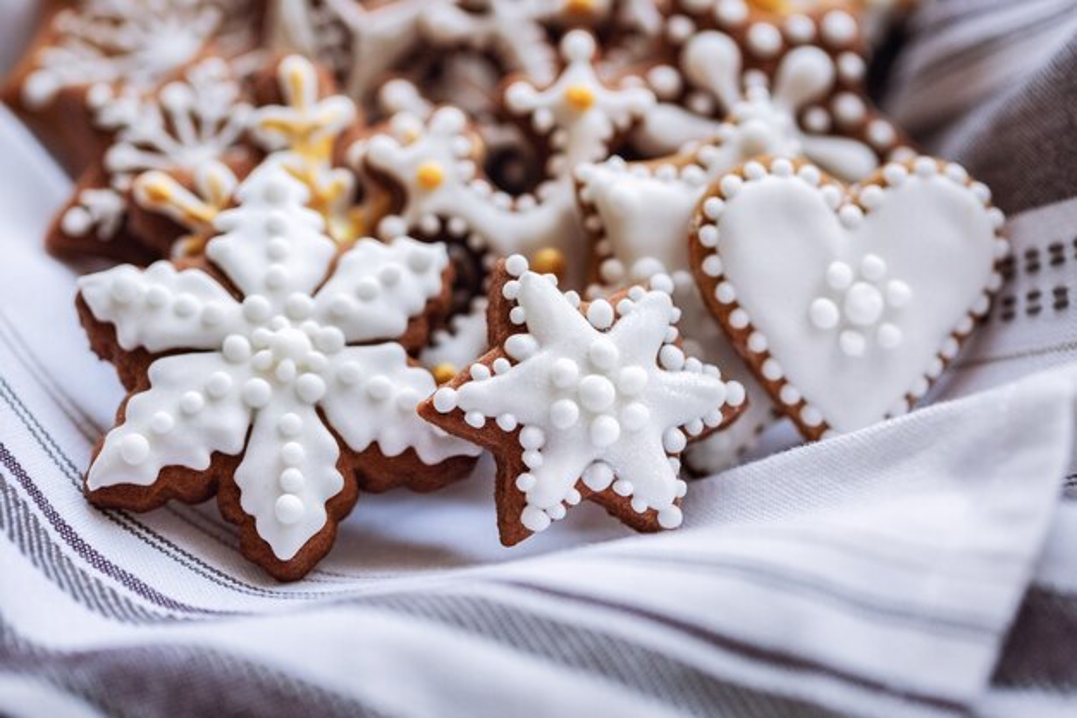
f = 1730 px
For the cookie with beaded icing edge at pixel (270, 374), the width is 7 centimeters.
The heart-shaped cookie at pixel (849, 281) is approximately 6 centimeters in width.
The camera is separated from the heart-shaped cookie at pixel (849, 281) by 32 centimeters.
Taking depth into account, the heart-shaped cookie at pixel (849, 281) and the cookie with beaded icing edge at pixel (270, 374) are 11 centimeters apart.
